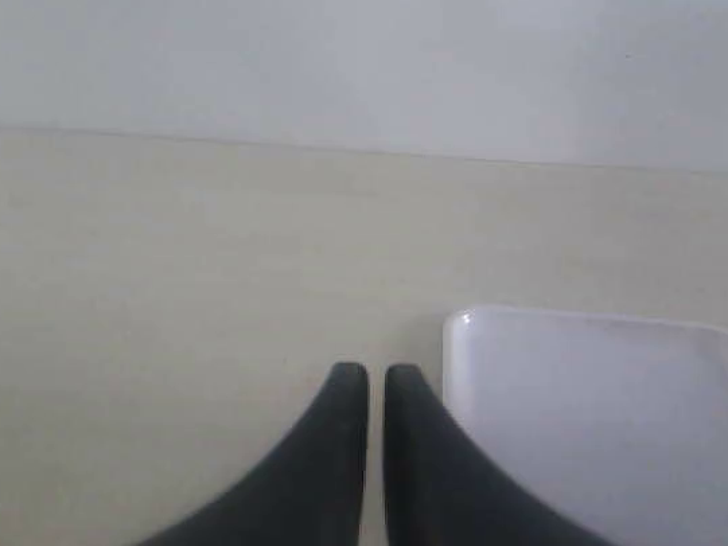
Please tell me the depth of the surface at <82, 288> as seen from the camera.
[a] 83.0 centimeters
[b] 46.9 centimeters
b
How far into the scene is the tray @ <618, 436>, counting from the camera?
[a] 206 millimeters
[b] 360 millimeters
b
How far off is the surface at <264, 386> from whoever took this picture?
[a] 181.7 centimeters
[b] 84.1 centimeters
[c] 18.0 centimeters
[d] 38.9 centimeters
d
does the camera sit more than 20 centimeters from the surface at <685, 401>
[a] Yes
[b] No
a
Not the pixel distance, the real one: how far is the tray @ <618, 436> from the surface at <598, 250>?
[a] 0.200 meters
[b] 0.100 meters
a
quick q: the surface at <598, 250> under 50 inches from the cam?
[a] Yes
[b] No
a
